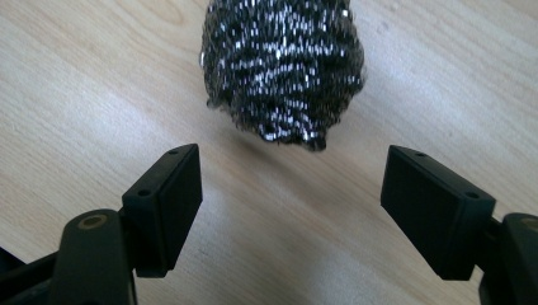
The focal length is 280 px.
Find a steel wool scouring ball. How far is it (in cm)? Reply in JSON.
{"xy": [283, 54], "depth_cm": 7.4}
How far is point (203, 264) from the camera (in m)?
0.12
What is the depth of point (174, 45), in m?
0.12
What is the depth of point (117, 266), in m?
0.05
